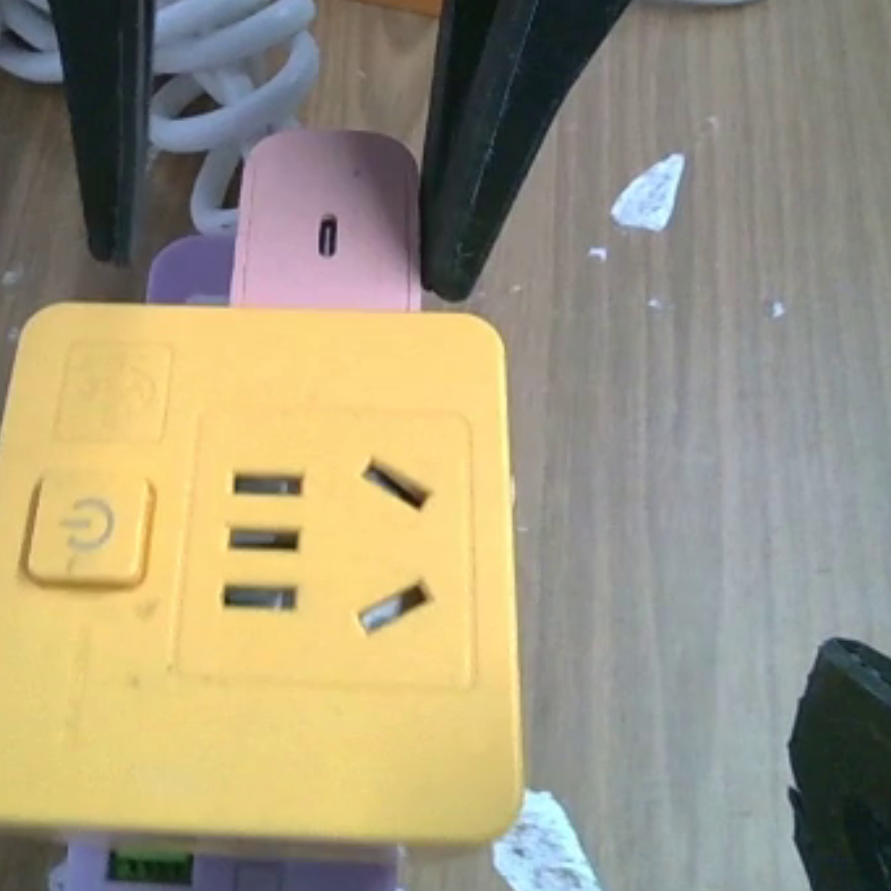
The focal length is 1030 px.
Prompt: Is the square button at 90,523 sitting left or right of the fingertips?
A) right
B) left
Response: B) left

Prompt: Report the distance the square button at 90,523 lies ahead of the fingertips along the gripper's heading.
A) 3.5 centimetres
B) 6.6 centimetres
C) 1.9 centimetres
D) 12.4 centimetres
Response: C) 1.9 centimetres

